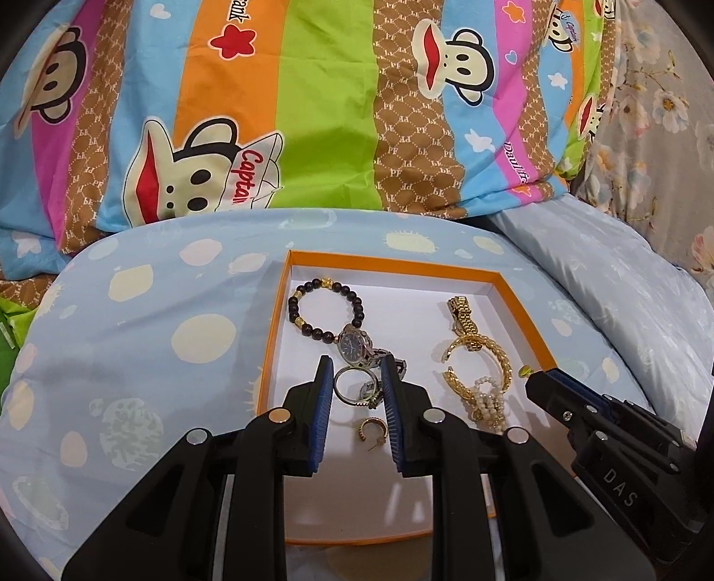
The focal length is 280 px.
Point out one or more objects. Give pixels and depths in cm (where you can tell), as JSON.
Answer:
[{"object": "orange box", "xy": [522, 313], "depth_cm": 21.8}, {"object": "silver ring", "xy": [351, 386]}]

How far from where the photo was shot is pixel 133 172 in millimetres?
237

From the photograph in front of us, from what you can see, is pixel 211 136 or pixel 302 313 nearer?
pixel 302 313

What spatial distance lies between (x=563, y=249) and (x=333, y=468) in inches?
16.79

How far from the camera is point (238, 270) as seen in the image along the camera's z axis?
235mm

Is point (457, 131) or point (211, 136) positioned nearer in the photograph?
point (211, 136)

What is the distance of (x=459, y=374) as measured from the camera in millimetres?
193

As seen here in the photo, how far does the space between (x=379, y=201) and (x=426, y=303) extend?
0.178m

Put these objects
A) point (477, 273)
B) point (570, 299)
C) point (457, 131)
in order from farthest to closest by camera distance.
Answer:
1. point (457, 131)
2. point (570, 299)
3. point (477, 273)

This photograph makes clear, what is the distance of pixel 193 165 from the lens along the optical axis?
0.885 feet

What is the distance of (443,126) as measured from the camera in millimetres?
394

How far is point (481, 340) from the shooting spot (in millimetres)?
212

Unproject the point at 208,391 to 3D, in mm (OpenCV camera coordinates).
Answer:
(-93, 64, 149)

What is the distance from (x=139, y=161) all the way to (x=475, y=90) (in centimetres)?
57.5

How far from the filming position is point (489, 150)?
0.418 metres

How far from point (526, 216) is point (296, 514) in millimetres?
507

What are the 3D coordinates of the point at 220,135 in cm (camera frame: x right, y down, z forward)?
(-16.9, -19.2, 27.6)

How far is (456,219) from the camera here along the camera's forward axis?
16.38 inches
